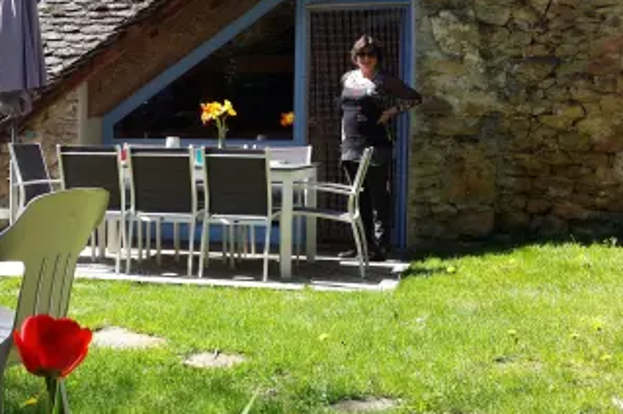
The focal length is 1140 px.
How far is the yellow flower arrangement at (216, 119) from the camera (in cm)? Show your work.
Edges: (219, 101), (219, 147)
Real size ≈ 35.4 cm
Apparent size = 147 - 101 = 46 px
Distance from the camera = focal length * real size / apparent size = 1140 * 35.4 / 46 = 877.3 cm
